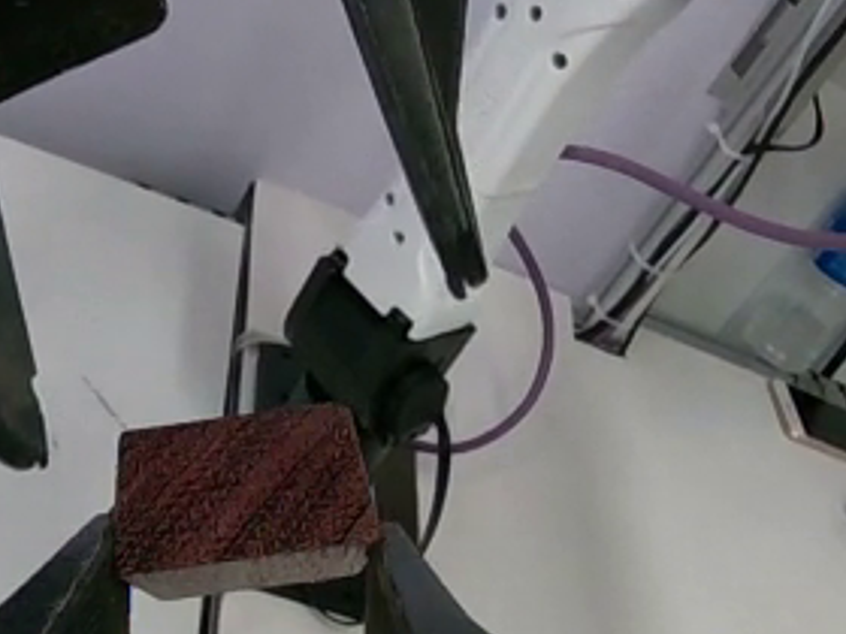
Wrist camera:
the brown wedge-shaped block at (231, 505) how wide
=> 2.9 centimeters
